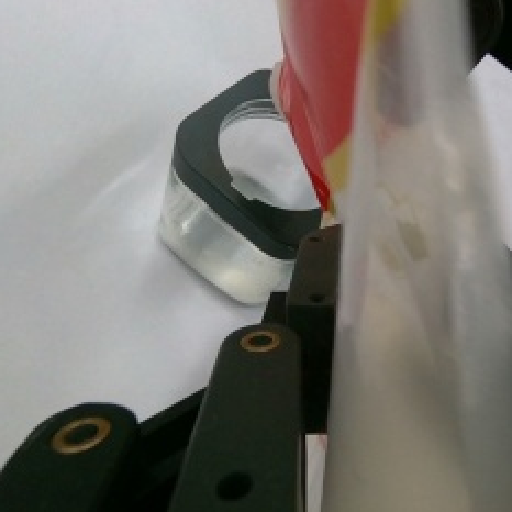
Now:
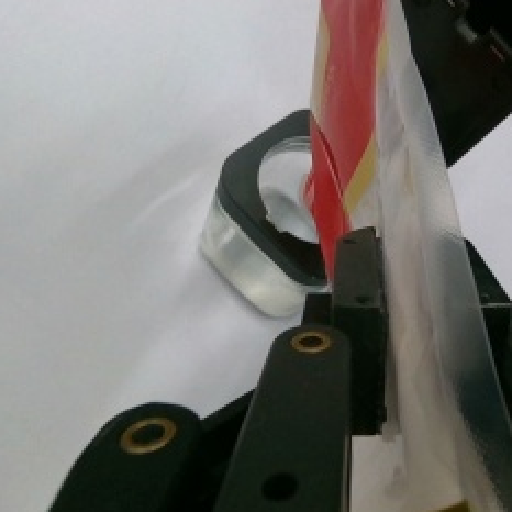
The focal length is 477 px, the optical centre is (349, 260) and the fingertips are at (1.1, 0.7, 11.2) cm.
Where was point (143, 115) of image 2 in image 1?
[82, 97]
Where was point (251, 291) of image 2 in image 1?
[221, 278]
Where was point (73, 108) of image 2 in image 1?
out of view
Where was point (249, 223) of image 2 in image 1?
[213, 192]
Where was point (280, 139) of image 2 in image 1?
[239, 102]
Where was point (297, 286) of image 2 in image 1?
[274, 262]
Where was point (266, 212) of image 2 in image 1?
[231, 178]
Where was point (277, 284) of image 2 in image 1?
[251, 264]
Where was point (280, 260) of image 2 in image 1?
[251, 232]
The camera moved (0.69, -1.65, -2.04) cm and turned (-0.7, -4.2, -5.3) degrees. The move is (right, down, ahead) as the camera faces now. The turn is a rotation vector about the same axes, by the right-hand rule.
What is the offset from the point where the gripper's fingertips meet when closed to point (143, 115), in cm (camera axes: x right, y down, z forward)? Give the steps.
Match in image 1: (82, 97)
Lens distortion: small
With the camera's turn undone = (82, 97) rotated by (0.7, 4.2, 5.3) degrees = (141, 75)
Disparity in y = 75 - 115 = -40 px
Pixels from centre = 75 - 260 = -185 px
Depth = (focal length * move down - pixels from centre * move ahead) / disparity = (477 * (-1.65) - (-185) * (-2.04)) / (-40) = (-787.05 - 377.4) / (-40) = -1164.45 / (-40) = 29.1 cm
Right of the camera = (x - centre x) * depth / focal length = (143 - 349) * 29.1 / 477 = -12.6 cm
Down from the camera = (y - centre y) * depth / focal length = (115 - 260) * 29.1 / 477 = -8.8 cm
Offset = (right, down, depth) - fingertips = (-12.6, -8.8, 29.1) - (1.1, 0.7, 11.2) = (-13.7, -9.5, 17.9) cm
Between the fingers? no
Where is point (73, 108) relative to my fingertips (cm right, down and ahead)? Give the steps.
Match in image 1: out of view, so can't triangulate
Estimated depth ≈ 27.4 cm
Right of the camera ≈ -16.0 cm
Down from the camera ≈ -8.8 cm
Offset = (right, down, depth) - fingertips = (-16.0, -8.8, 27.4) - (1.1, 0.7, 11.2) = (-17.1, -9.5, 16.2) cm
Between the fingers? no
